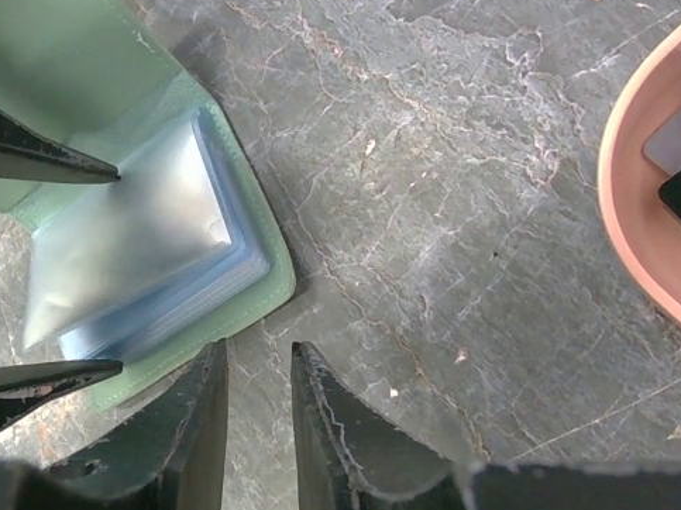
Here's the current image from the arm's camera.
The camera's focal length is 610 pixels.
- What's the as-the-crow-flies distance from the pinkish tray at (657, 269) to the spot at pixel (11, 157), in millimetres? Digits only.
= 177
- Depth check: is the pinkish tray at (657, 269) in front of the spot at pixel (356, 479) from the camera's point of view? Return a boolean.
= false
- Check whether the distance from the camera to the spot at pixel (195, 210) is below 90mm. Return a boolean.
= false
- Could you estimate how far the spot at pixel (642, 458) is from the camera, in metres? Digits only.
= 0.170
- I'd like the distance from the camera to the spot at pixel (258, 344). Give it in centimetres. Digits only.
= 21.4
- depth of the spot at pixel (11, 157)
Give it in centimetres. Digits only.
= 17.8
